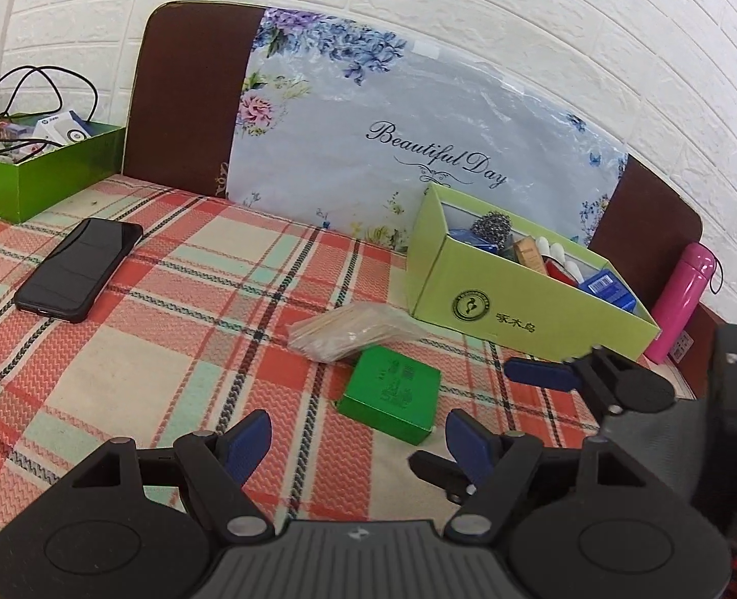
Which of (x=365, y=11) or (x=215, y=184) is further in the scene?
(x=215, y=184)

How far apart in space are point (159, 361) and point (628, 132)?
0.598 m

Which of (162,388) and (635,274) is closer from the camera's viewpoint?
(162,388)

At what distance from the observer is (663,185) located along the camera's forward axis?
0.410 m

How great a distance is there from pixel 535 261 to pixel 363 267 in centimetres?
18.0

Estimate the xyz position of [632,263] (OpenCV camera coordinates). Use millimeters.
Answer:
(403, -60, 477)

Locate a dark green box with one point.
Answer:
(31, 177)

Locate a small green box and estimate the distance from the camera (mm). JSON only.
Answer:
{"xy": [389, 394], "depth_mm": 243}

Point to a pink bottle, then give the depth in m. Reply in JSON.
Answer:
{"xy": [680, 304], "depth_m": 0.434}

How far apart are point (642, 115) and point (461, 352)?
0.434 metres

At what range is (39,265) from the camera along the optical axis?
0.767 feet

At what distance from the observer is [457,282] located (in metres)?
0.330

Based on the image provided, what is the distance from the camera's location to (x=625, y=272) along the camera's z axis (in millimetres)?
485

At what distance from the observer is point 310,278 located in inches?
13.93

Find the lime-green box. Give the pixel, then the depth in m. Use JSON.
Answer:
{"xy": [527, 304], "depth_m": 0.335}

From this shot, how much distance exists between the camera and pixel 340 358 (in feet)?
0.861

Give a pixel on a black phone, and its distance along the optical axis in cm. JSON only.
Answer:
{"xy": [77, 269], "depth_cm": 24.8}

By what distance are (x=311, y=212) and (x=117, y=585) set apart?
1.523ft

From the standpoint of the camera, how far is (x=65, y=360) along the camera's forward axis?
7.49 inches

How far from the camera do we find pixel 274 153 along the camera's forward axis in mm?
430

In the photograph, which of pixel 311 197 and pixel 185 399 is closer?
pixel 185 399

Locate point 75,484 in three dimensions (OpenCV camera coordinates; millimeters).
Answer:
(-67, 41, 60)
